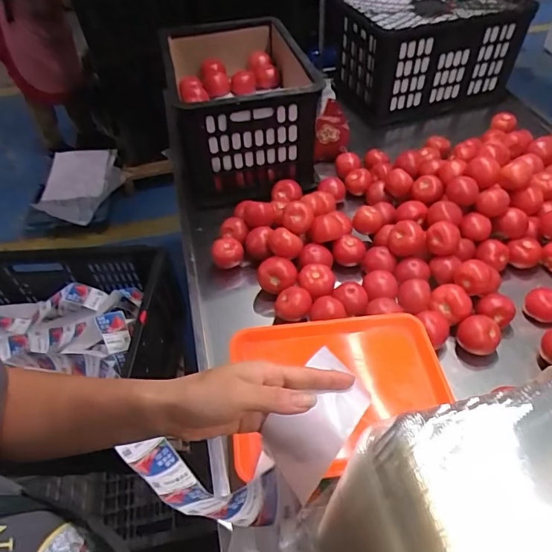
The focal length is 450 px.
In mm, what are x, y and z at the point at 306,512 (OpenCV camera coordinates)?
(37, 290, 554)

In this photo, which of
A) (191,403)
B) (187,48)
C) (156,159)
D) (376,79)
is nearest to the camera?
(191,403)

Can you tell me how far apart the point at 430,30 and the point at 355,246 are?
0.654 m

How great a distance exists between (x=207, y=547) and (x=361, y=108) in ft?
4.498

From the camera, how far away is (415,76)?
1255mm

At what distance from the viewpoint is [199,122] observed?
0.920 m

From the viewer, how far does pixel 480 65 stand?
1.286 metres

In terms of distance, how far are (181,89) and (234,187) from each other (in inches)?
10.69

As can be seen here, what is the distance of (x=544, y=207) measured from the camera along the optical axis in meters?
0.940

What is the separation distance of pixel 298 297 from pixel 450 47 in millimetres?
872

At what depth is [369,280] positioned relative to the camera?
857mm

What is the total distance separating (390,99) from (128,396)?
1217mm

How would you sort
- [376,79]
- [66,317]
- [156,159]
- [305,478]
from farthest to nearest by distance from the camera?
[156,159] → [376,79] → [66,317] → [305,478]

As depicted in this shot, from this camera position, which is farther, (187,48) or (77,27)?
(77,27)

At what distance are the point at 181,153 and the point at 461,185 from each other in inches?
24.95

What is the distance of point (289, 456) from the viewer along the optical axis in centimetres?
36.9

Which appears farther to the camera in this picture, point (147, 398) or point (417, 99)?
point (417, 99)

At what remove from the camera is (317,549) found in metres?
0.523

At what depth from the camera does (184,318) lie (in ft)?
2.910

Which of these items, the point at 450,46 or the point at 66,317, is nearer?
the point at 66,317

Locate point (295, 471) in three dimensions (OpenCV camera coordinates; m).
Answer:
(0.016, 0.161, 0.372)

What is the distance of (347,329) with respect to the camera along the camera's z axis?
2.281 feet

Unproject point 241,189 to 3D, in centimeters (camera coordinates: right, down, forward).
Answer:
(-7.9, -19.8, 103.2)
